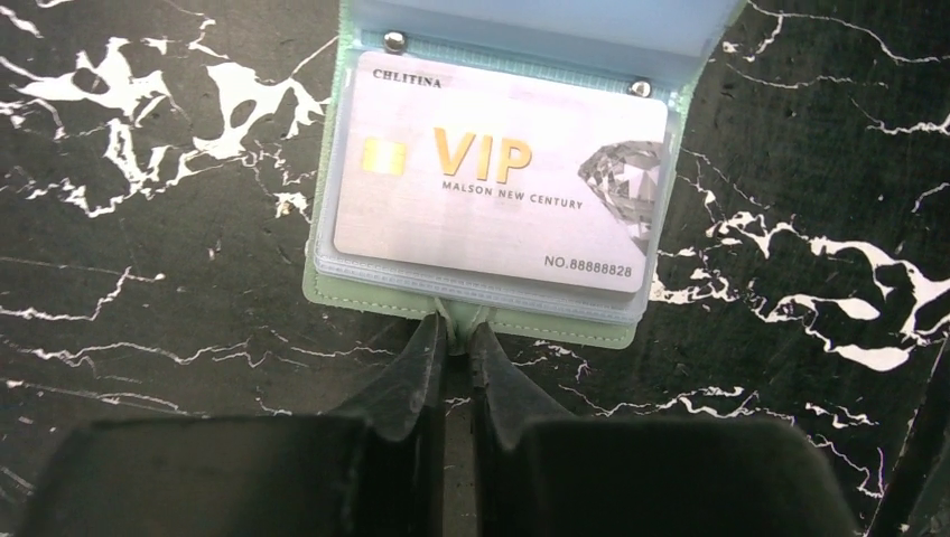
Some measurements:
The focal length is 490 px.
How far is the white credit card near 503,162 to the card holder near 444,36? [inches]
1.4
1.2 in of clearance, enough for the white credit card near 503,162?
nope
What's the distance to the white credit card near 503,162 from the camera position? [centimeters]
12.6
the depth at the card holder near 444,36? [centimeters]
12.4
